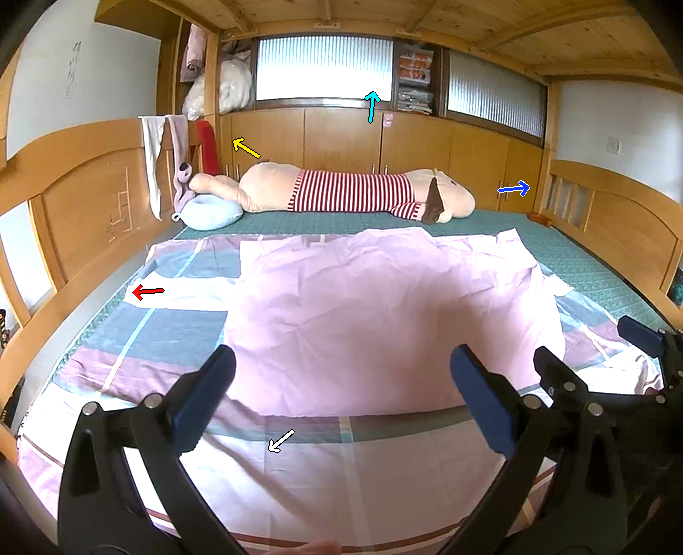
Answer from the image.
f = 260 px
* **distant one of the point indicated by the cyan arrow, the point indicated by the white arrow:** the point indicated by the cyan arrow
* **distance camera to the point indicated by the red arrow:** 20.4 inches
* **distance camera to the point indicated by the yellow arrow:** 45.9 inches
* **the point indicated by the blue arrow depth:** 51.0 inches
